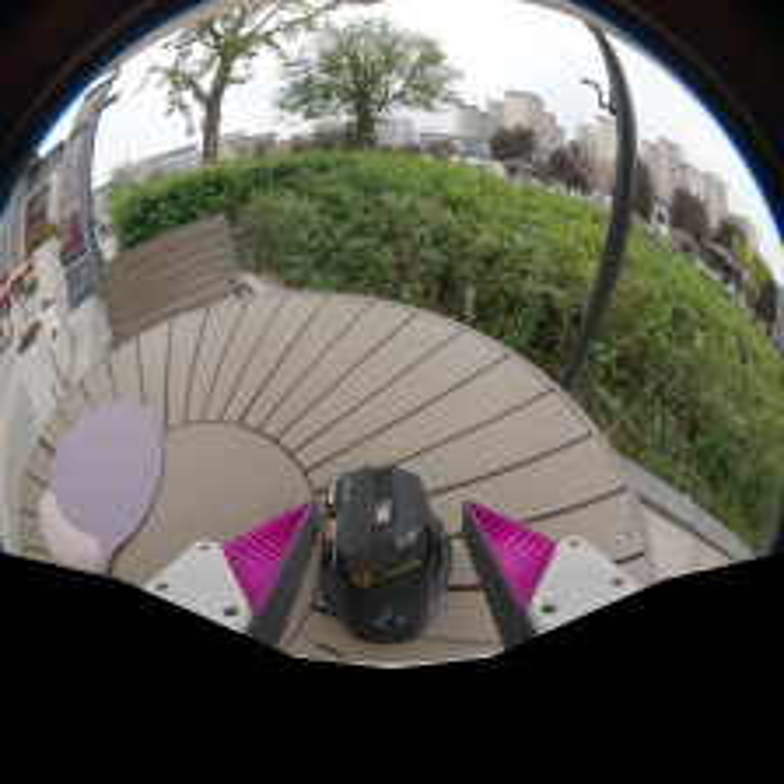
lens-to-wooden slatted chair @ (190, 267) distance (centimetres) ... 75
